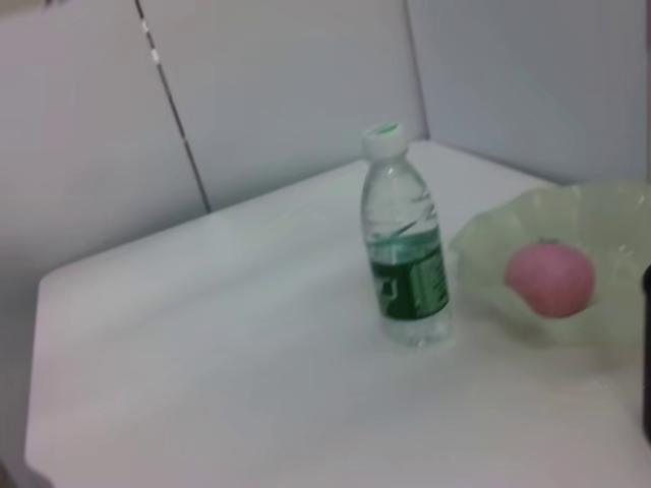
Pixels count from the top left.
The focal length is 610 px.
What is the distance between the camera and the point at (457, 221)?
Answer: It's about 69.6 cm away.
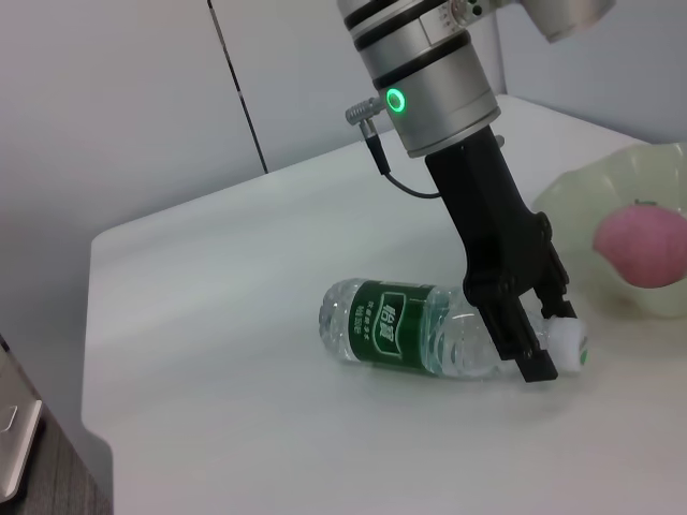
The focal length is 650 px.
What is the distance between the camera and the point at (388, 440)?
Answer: It's about 40.9 cm away.
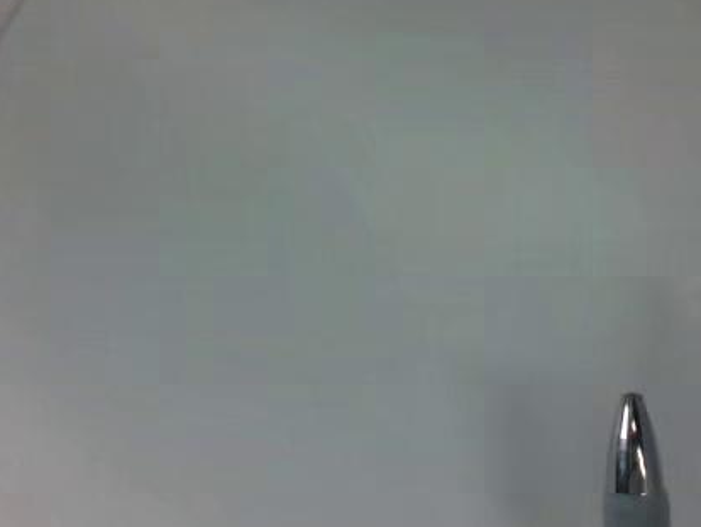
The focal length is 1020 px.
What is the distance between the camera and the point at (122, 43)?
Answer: It's about 22.2 cm away.
